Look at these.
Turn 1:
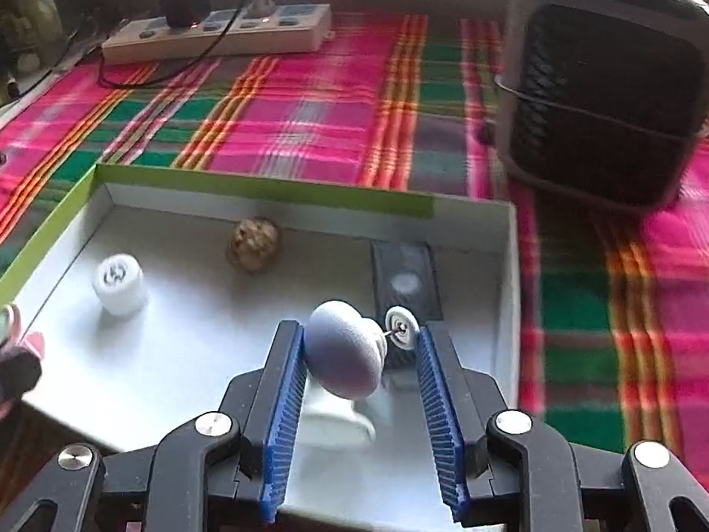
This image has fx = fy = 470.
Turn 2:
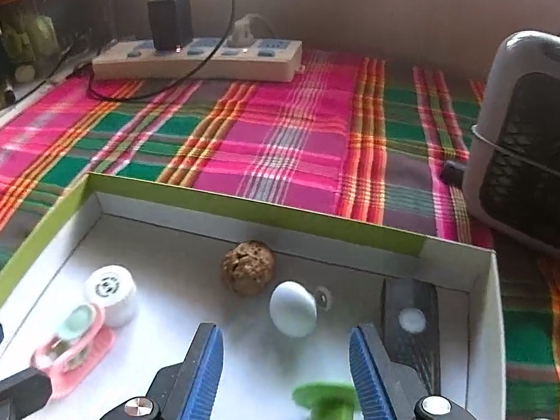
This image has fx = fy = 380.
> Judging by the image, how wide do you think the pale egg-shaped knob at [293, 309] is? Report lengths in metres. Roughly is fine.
0.02m
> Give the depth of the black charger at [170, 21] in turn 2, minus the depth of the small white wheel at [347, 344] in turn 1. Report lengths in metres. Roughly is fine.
0.26m
